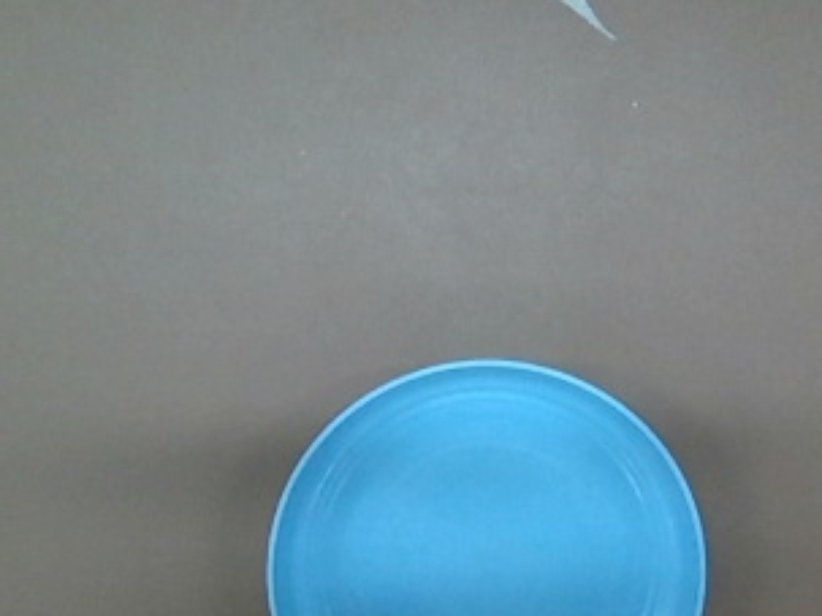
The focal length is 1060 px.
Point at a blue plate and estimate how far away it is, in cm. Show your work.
Position in the image: (484, 571)
Edges: (269, 572), (703, 572)
Span in the image = 703 - 269 = 434 px
Physical span ≈ 19.7 cm
Distance from the camera = focal length · physical span / span in the image = 1060 · 19.7 / 434 = 48.1 cm
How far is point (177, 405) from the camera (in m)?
0.479
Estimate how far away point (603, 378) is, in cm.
49.1
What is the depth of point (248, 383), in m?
0.480
